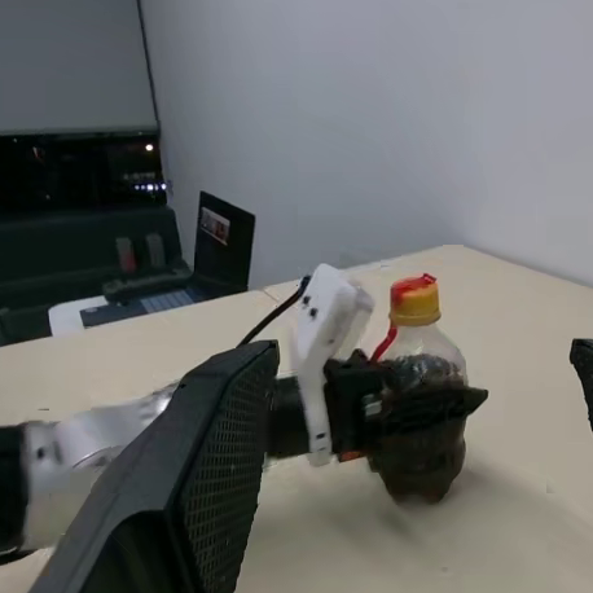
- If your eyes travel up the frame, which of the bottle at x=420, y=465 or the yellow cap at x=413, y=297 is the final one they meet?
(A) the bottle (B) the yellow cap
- B
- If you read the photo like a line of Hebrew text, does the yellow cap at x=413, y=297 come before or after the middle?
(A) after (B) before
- B
